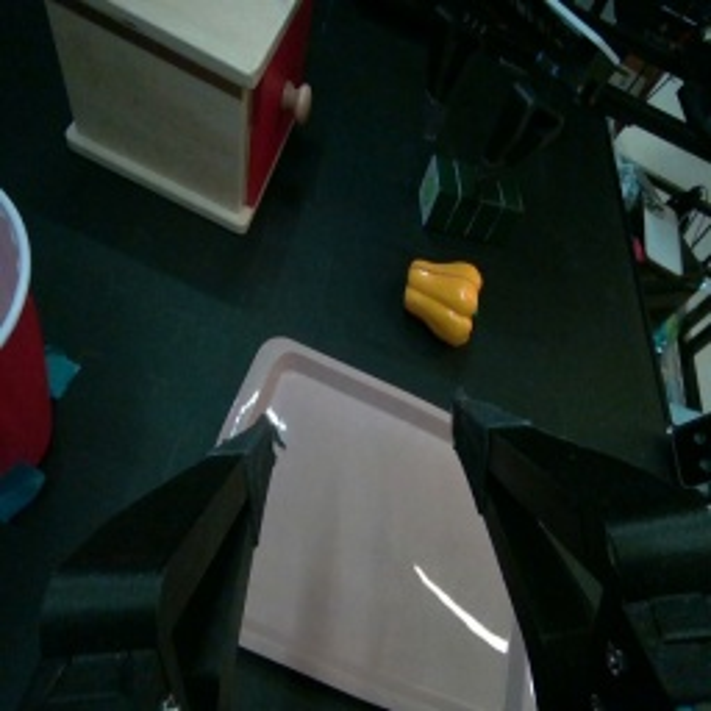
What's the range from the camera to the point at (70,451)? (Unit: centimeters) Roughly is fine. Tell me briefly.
The point at (70,451) lies at roughly 24 centimeters from the camera.
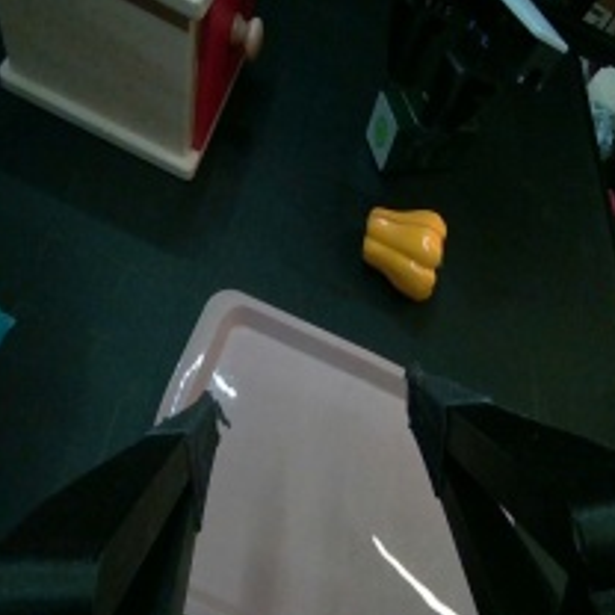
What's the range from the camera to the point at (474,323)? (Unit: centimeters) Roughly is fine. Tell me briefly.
The point at (474,323) lies at roughly 36 centimeters from the camera.
